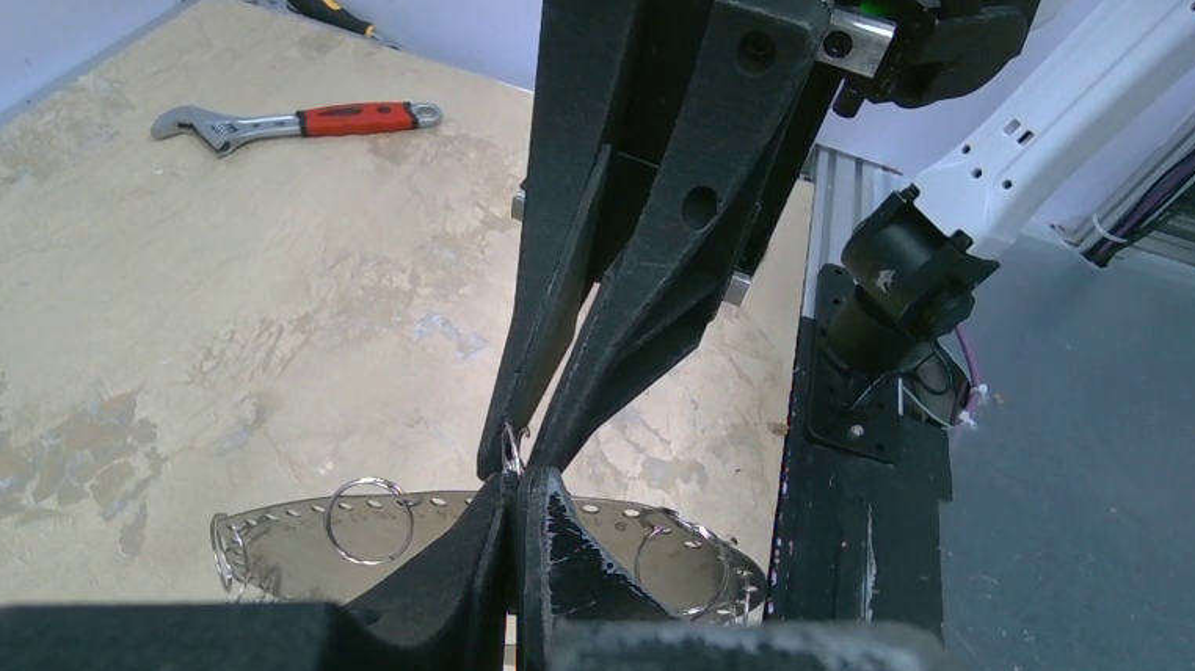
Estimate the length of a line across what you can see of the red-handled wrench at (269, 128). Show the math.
Actual size ~ 25.0 cm
Opposite edges: (151, 131), (433, 126)
Size in the image = sqrt((433 - 151)**2 + (131 - 126)**2) = 282 px
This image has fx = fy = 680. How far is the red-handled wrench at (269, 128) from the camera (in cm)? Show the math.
Distance = focal length * actual size / size in the image = 680 * 25.0 / 282 = 60.3 cm
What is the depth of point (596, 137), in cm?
15.1
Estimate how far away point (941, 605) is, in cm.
43.6
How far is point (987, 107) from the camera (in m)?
0.66
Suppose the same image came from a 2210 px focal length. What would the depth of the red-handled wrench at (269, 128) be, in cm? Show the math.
Distance = focal length * actual size / size in the image = 2210 * 25.0 / 282 = 195.9 cm
